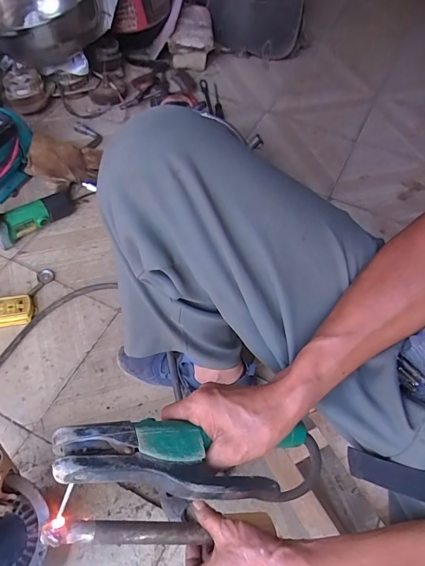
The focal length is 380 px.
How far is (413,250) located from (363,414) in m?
0.159

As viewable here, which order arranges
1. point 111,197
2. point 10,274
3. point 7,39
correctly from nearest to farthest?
point 111,197
point 10,274
point 7,39

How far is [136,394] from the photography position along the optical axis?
68.9cm

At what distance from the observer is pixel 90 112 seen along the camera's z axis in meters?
1.242

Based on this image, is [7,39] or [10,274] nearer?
[10,274]

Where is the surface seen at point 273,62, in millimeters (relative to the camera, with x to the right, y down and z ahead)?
(219, -816, 1573)

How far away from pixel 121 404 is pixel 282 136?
3.189 ft

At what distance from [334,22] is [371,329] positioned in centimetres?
185.7

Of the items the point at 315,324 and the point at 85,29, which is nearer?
the point at 315,324

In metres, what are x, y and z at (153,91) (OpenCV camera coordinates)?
(-0.197, -0.610, 1.302)

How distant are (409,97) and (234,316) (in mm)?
1518

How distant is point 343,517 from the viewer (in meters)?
0.618

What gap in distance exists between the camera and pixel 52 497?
0.559m

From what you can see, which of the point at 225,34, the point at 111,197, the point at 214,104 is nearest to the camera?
the point at 111,197

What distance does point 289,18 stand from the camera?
153.4 centimetres

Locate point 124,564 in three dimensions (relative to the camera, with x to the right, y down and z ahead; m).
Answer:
(-0.133, 0.429, 0.526)

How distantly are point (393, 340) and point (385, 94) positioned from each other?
144.1 cm

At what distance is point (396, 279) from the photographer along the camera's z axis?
0.374 m

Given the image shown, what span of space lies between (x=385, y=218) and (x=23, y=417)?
99.5 cm

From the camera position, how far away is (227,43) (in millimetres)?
1529

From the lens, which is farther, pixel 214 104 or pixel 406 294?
pixel 214 104

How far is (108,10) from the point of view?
4.116ft

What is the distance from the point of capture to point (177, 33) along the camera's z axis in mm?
1349
